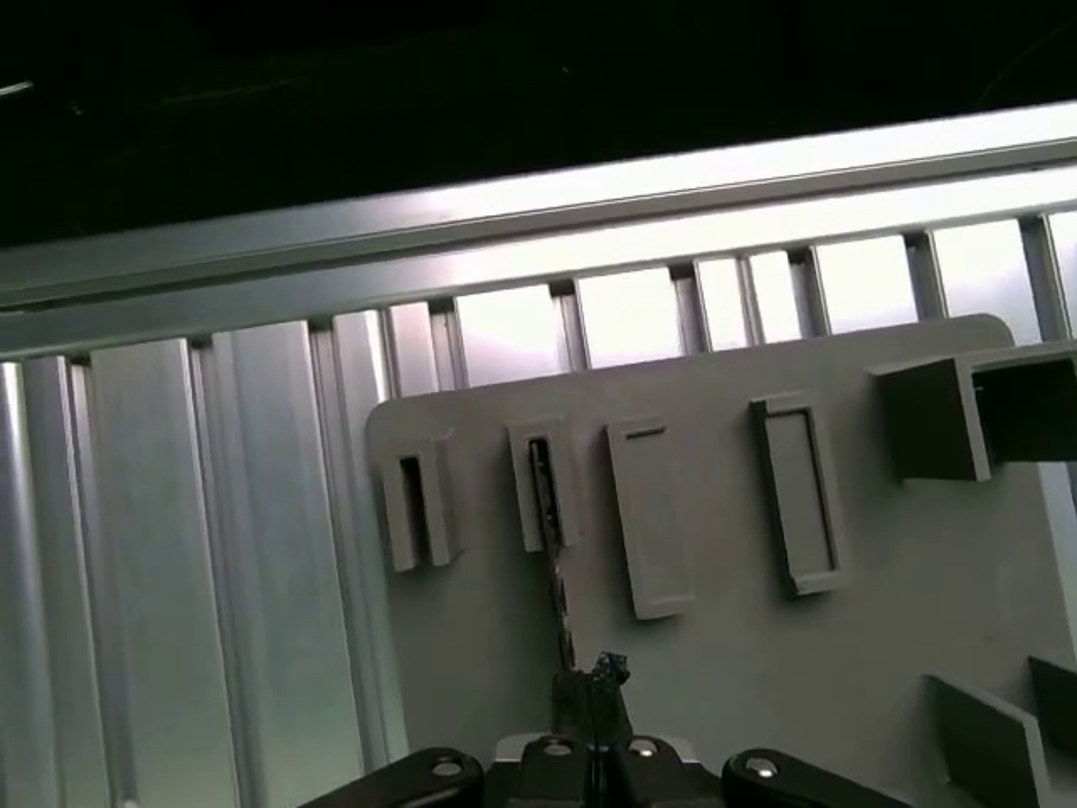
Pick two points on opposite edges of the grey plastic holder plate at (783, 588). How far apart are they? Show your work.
Physical size ≈ 20.8 cm
Edge pixels: (396, 641), (1053, 547)
Size in pixels = √((1053 - 396)² + (641 - 547)²) = 664 px
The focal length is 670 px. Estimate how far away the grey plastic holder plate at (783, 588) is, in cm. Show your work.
Distance from the camera = focal length · physical size / size in pixels = 670 · 20.8 / 664 = 21.0 cm
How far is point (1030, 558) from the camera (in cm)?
20.8
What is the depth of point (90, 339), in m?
0.213
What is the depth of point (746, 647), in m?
0.205
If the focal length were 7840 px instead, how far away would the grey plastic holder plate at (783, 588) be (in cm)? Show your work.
Distance from the camera = focal length · physical size / size in pixels = 7840 · 20.8 / 664 = 245.6 cm
